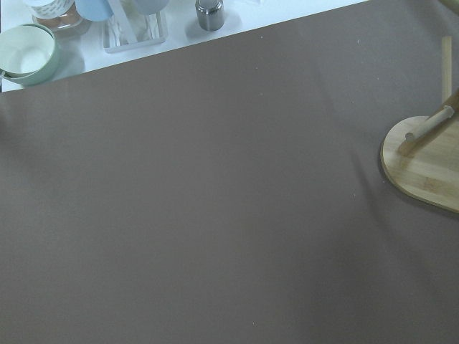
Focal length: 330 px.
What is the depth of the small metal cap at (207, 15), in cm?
67.3
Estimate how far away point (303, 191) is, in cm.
48.4
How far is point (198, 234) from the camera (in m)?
0.475
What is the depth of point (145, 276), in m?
0.462
